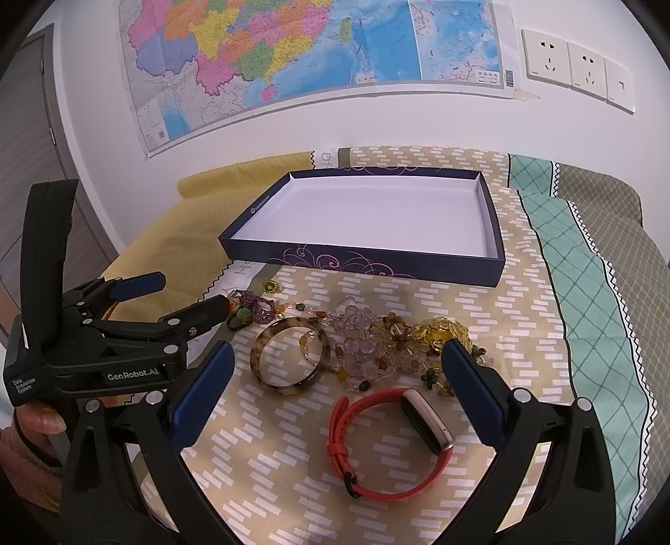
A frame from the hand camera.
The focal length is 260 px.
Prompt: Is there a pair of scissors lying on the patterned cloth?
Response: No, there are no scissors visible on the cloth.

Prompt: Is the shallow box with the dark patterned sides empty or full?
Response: Empty

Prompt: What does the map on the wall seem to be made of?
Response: It seems to be made of paper, possibly with a glossy coating.

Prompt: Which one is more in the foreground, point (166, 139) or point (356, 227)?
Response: point (356, 227)

